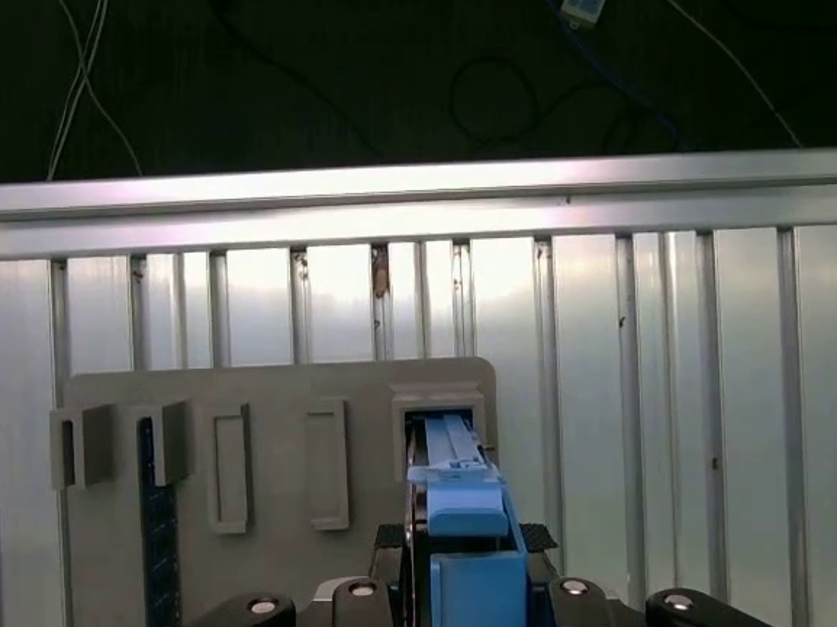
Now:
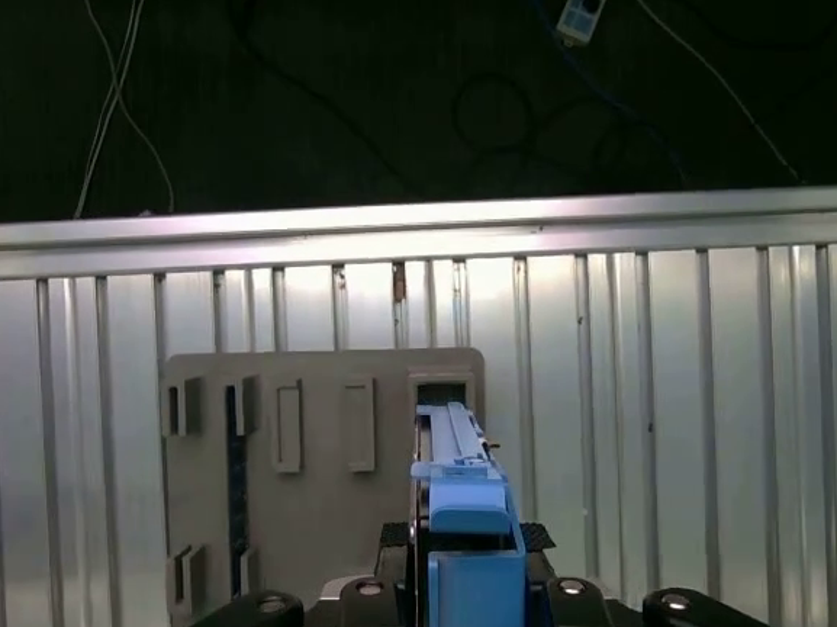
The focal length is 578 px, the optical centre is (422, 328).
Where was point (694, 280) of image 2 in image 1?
[774, 269]
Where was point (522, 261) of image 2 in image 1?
[546, 243]
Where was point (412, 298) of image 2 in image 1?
[398, 293]
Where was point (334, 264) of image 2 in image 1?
[293, 247]
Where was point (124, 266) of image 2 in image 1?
[10, 249]
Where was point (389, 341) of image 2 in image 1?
[367, 351]
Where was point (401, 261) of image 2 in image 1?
[382, 243]
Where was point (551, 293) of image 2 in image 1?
[585, 285]
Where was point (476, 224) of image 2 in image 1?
[484, 193]
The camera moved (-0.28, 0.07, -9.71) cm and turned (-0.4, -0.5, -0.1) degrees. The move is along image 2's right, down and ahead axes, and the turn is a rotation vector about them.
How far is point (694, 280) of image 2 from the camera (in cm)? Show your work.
Match in image 1: (774, 269)
Lens distortion: small
Corrected for the turn = (774, 269) rotated by (0.4, 0.5, 0.1) degrees = (781, 265)
Disparity in x = 781 - 694 = 87 px
Pixels from centre = 781 - 422 = 359 px
Depth = (focal length · move right - pixels from centre · move ahead) / disparity = (578 · (-0.28) - 359 · (-9.71)) / 87 = (-161.84 - (-3485.89)) / 87 = 3324.05 / 87 = 38.2 cm
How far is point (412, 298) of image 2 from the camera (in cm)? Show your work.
Match in image 1: (398, 293)
Lens distortion: small
Corrected for the turn = (398, 293) rotated by (0.4, 0.5, 0.1) degrees = (403, 289)
Disparity in x = 403 - 412 = -9 px, too small to triangulate
Estimated depth ≈ 37.9 cm
